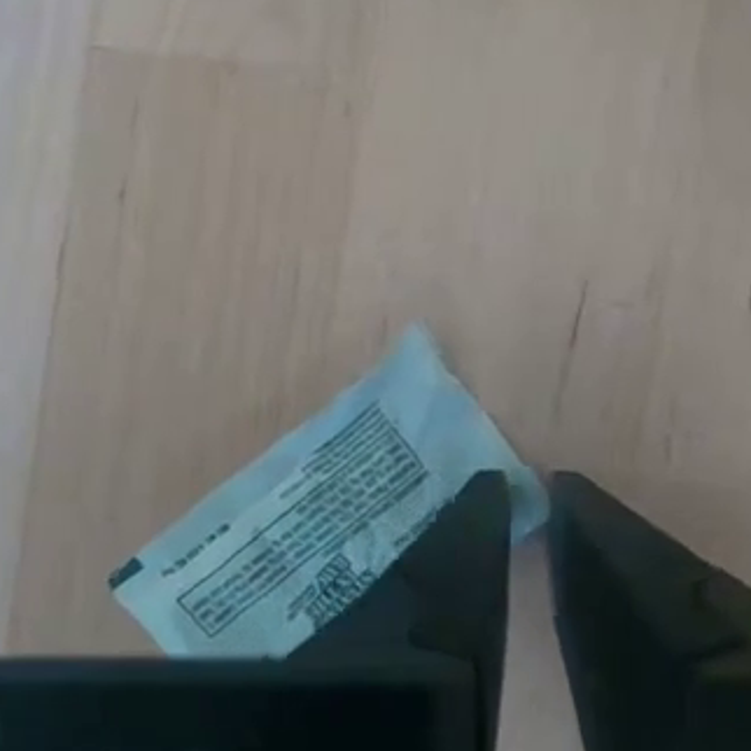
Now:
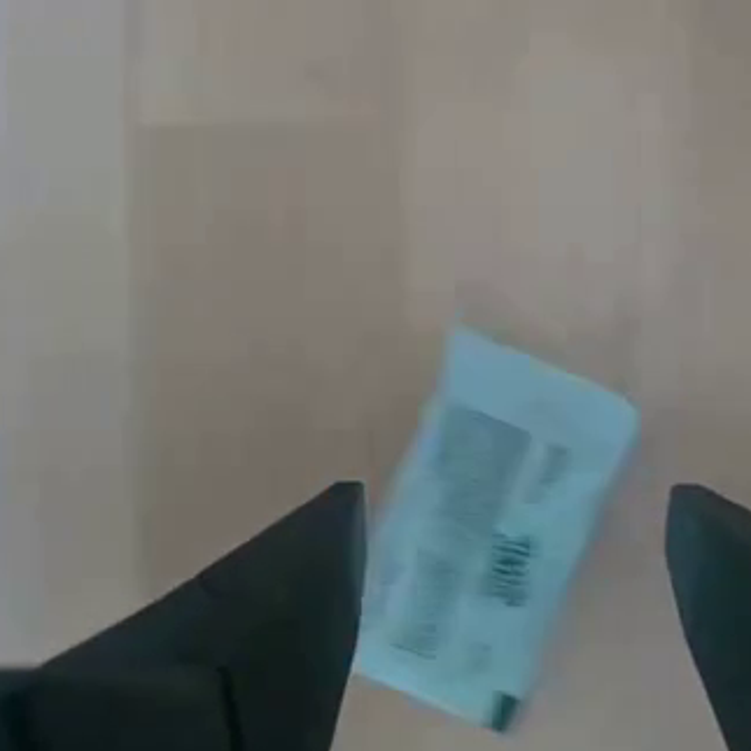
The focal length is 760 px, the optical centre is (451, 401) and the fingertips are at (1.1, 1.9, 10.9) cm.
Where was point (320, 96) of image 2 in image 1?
[295, 50]
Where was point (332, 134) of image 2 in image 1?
[300, 92]
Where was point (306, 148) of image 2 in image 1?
[271, 103]
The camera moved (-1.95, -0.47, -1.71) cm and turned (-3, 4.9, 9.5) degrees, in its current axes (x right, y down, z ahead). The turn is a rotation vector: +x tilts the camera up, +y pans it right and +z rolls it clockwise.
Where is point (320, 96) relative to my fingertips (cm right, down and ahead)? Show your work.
Same point in image 1: (295, 50)
Lens distortion: small
Without the rotation = (295, 50) rotated by (3, -4.9, -9.5) degrees = (158, 29)
Shift in x = 158 - 320 = -162 px
Pixels from centre = 158 - 451 = -293 px
Depth = (focal length · move right - pixels from centre · move ahead) / shift = (760 · (-1.95) - (-293) · (-1.71)) / (-162) = (-1482 - 501.03) / (-162) = -1983.03 / (-162) = 12.2 cm
Right of the camera = (x - centre x) · depth / focal length = (320 - 451) · 12.2 / 760 = -2.1 cm
Down from the camera = (y - centre y) · depth / focal length = (96 - 401) · 12.2 / 760 = -4.9 cm
Offset = (right, down, depth) - fingertips = (-2.1, -4.9, 12.2) - (1.1, 1.9, 10.9) = (-3.2, -6.8, 1.3) cm
Between the fingers? no
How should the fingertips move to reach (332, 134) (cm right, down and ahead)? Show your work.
Same point in image 1: (300, 92)
Lens distortion: small
Without the rotation = (300, 92) rotated by (3, -4.9, -9.5) degrees = (172, 73)
Shift in x = 172 - 332 = -160 px
Pixels from centre = 172 - 451 = -279 px
Depth = (focal length · move right - pixels from centre · move ahead) / shift = (760 · (-1.95) - (-279) · (-1.71)) / (-160) = (-1482 - 477.09) / (-160) = -1959.09 / (-160) = 12.2 cm
Right of the camera = (x - centre x) · depth / focal length = (332 - 451) · 12.2 / 760 = -1.9 cm
Down from the camera = (y - centre y) · depth / focal length = (134 - 401) · 12.2 / 760 = -4.3 cm
Offset = (right, down, depth) - fingertips = (-1.9, -4.3, 12.2) - (1.1, 1.9, 10.9) = (-3.0, -6.2, 1.3) cm
Between the fingers? no
